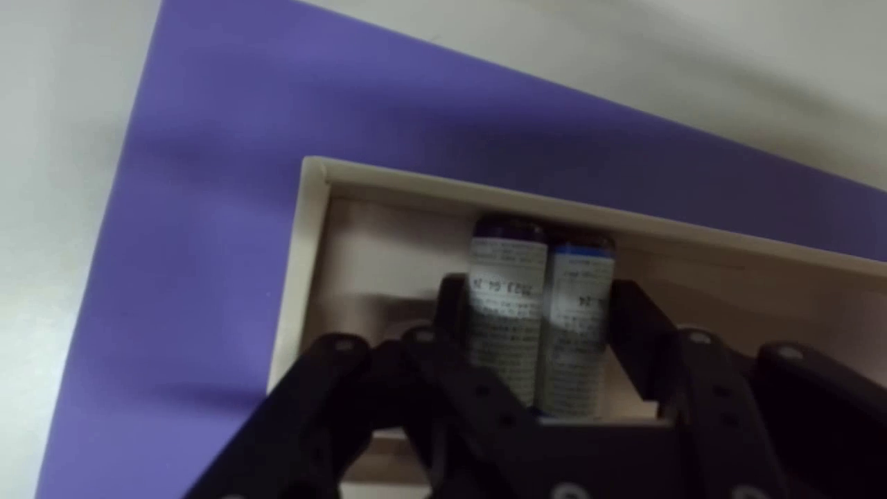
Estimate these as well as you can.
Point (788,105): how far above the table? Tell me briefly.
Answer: It's 0.0 centimeters up.
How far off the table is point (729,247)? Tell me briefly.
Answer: Its height is 2.5 centimeters.
